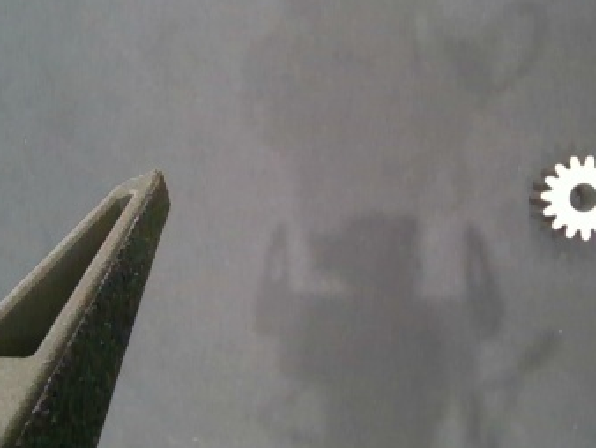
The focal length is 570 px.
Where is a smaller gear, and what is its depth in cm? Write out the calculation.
Position in the image: (586, 177)
Opposite edges: (568, 237), (588, 157)
Size in pixels = √((588 - 568)² + (237 - 157)²) = 82 px
Actual size ≈ 4.2 cm
Distance = focal length · actual size / size in pixels = 570 · 4.2 / 82 = 29.2 cm
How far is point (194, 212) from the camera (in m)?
0.326
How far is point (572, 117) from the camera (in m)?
0.311
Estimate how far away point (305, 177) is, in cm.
32.2
